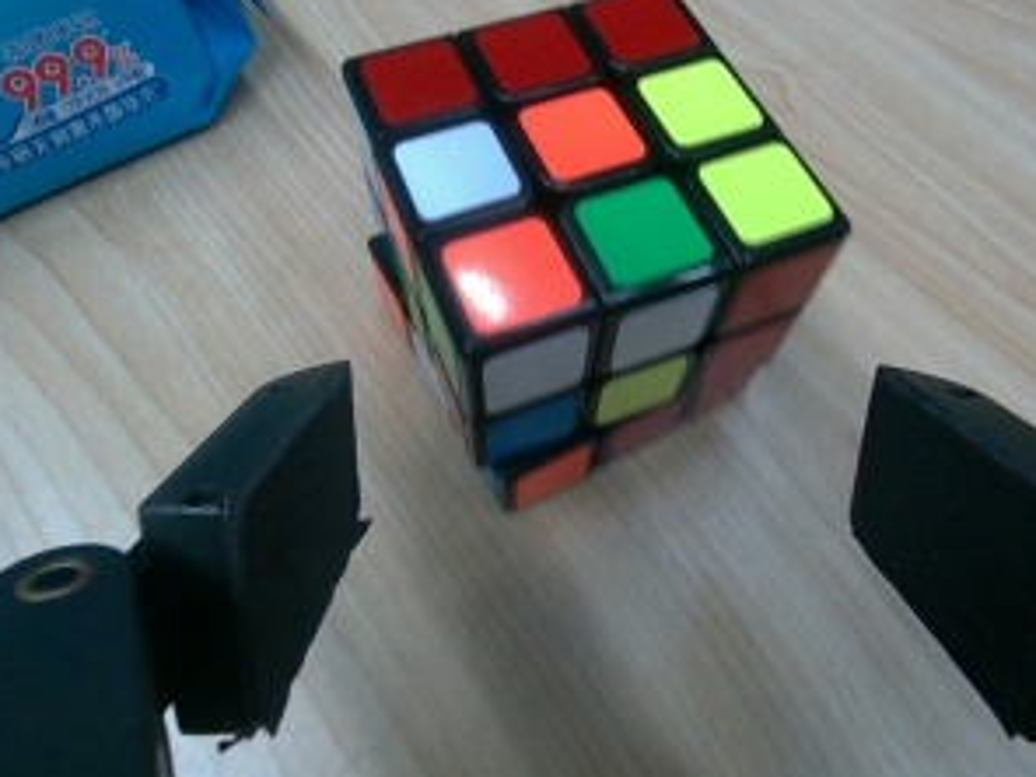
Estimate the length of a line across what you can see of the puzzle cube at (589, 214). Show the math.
Physical span ≈ 7.3 cm
Endpoints: (486, 28), (698, 411)
Span in the image = √((698 - 486)² + (411 - 28)²) = 438 px
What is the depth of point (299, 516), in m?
0.078
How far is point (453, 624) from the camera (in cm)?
13.0
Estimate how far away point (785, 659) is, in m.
0.128
